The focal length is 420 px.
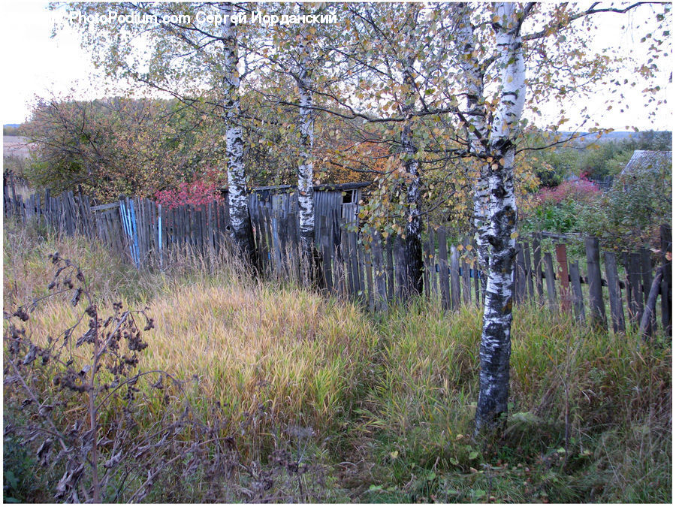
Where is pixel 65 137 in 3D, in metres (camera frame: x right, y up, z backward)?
(-7.89, 3.37, -12.10)

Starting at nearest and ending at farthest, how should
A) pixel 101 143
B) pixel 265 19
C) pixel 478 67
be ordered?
pixel 478 67
pixel 265 19
pixel 101 143

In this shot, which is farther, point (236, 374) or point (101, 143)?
point (101, 143)

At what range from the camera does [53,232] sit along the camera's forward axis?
929 centimetres

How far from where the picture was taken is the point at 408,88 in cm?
273

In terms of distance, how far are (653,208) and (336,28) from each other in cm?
553

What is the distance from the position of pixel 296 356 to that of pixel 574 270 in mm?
2666

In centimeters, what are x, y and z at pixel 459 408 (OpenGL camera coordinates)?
(89, -114, -306)

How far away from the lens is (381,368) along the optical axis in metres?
3.85

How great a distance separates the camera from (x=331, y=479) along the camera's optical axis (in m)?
2.56

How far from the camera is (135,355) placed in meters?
2.49

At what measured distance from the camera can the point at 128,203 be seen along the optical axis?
8352 mm

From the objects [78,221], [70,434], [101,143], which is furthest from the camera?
[101,143]

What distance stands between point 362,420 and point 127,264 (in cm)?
603

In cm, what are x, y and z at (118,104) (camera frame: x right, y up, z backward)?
(-723, 490, -1375)

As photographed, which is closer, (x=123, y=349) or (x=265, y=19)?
(x=123, y=349)

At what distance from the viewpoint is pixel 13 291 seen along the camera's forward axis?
554 cm

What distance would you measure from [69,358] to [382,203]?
9.57 ft

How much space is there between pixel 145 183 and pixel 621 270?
11.5 m

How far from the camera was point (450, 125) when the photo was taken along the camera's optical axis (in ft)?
9.53

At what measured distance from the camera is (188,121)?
7.70 m

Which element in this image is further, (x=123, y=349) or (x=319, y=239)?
(x=319, y=239)

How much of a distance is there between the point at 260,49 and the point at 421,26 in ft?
5.90
